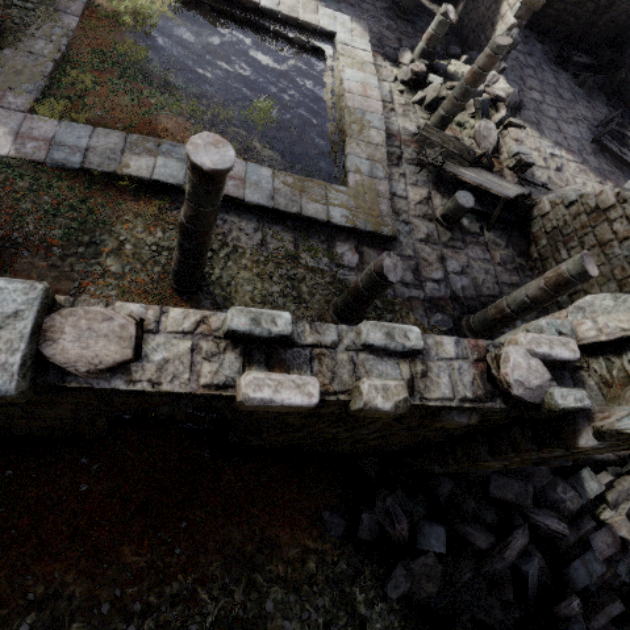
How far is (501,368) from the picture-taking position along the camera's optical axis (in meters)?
4.15

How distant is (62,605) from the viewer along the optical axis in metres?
5.56

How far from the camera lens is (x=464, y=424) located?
4389 mm

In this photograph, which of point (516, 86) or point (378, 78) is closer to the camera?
point (378, 78)

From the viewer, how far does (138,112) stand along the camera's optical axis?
32.2 ft

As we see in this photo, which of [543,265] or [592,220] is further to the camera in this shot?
[543,265]

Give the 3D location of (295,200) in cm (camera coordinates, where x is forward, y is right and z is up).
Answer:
(987, -48, 278)

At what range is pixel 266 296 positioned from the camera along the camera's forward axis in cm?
885

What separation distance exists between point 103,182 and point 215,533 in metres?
7.03

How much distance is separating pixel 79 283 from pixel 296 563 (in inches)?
233

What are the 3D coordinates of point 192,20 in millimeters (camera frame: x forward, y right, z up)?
(12227, -3818, 9196)

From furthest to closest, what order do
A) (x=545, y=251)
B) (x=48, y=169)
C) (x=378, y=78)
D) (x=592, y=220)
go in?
(x=378, y=78), (x=545, y=251), (x=592, y=220), (x=48, y=169)

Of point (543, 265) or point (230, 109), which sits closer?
point (230, 109)

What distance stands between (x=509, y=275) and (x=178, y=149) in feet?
30.9

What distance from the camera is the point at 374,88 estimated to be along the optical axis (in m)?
12.9

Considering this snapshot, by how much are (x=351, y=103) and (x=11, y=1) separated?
9029 millimetres

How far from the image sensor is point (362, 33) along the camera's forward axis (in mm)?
14146

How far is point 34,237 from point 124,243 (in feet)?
4.96

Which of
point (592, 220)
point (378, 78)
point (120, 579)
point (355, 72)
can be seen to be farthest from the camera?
point (378, 78)

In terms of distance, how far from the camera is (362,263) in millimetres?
10286

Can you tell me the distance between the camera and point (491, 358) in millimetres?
4310

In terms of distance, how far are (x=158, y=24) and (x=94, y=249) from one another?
830 centimetres

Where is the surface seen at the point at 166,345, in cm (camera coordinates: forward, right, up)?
(338, -120, -23)
